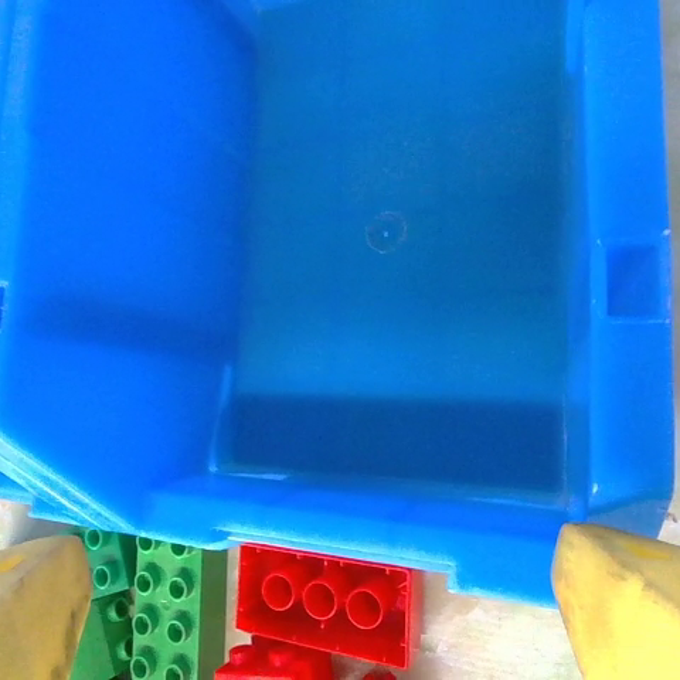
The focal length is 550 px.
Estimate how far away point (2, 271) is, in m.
0.14
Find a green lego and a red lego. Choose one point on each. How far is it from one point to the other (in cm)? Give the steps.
Green lego: pixel (182, 581), depth ≈ 20.9 cm
Red lego: pixel (352, 608), depth ≈ 18.5 cm
Difference across the image ≈ 6.3 cm
Depth difference = 20.9 − 18.5 = 2.4 cm
Straight-line distance = √(difference across the image² + depth difference²) = √(6.3² + 2.4²) = 6.7 cm
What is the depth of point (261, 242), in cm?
23.6
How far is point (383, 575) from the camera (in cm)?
18.5
